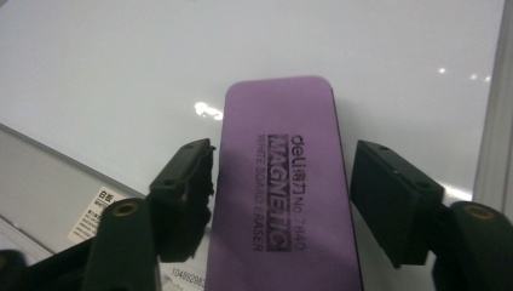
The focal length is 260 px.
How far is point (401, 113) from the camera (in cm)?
14.1
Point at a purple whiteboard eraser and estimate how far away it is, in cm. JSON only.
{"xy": [283, 245], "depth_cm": 7.8}
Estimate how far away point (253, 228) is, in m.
0.081
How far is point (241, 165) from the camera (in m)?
0.090
